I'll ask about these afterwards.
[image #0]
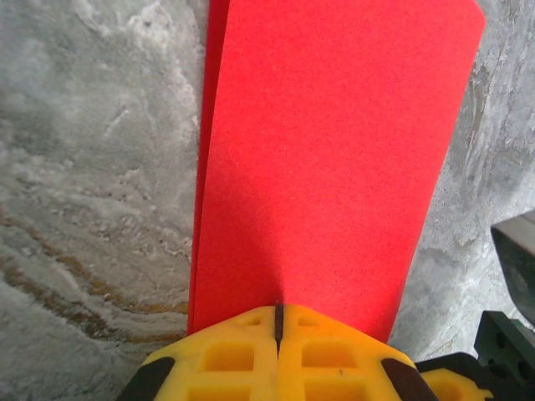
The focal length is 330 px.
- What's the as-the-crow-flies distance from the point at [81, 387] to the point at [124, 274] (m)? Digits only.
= 0.023
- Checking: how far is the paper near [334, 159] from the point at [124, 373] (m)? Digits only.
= 0.071
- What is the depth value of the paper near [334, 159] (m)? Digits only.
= 0.090
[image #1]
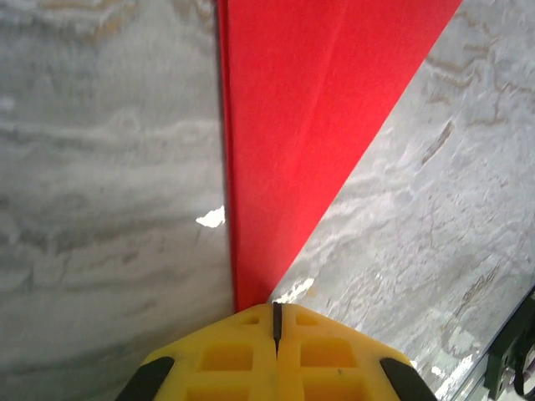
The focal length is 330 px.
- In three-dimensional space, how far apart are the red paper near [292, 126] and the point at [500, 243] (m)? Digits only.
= 0.198
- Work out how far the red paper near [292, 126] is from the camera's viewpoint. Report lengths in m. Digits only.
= 0.081
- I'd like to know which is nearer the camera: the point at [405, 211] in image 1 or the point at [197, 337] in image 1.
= point at [197, 337] in image 1
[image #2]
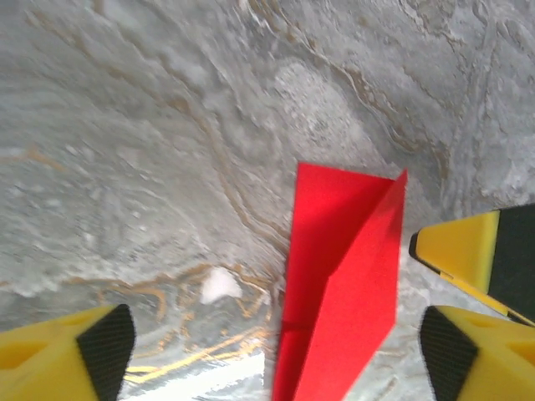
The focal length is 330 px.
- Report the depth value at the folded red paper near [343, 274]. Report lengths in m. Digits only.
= 0.178
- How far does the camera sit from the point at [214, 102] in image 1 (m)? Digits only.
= 0.067
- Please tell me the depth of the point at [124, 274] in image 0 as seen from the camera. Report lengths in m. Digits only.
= 0.062
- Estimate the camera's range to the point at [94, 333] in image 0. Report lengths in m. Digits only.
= 0.061
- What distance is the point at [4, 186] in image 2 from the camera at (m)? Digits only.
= 0.123
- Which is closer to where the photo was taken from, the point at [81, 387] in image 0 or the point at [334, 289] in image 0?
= point at [81, 387] in image 0
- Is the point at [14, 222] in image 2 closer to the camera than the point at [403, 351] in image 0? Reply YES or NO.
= YES
